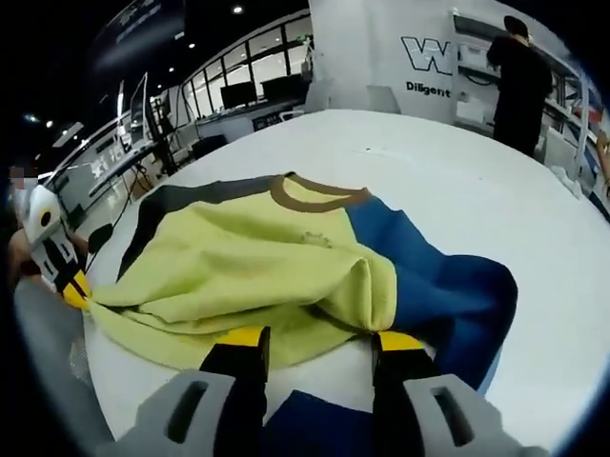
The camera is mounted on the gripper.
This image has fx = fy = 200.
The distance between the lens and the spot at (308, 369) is 12 centimetres.
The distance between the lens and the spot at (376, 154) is 41 centimetres.
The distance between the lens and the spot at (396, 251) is 18 centimetres.
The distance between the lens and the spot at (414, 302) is 12 centimetres.
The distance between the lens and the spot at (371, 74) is 166 centimetres.
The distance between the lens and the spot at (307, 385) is 11 centimetres.
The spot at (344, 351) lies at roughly 13 centimetres from the camera.
